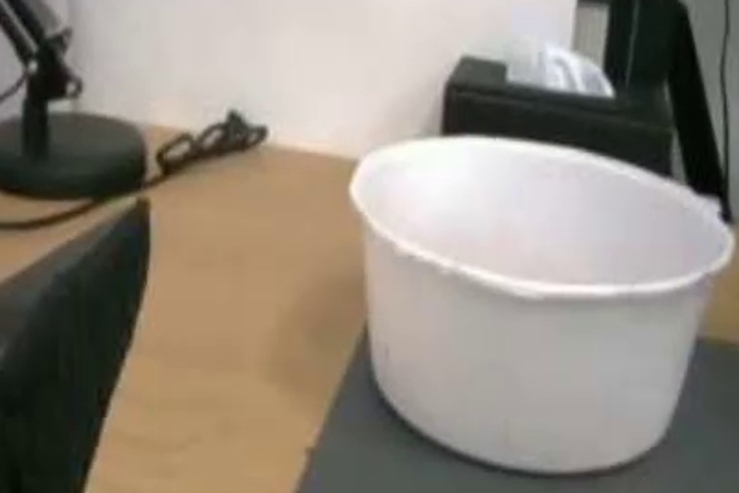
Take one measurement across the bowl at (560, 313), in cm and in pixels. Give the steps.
Actual size: about 18.2 cm
Opposite edges: (365, 265), (693, 347)
Size in pixels = sqrt((693 - 365)^2 + (347 - 265)^2) = 338 px
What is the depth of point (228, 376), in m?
0.55
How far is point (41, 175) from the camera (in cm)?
75.2
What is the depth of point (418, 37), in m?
0.90
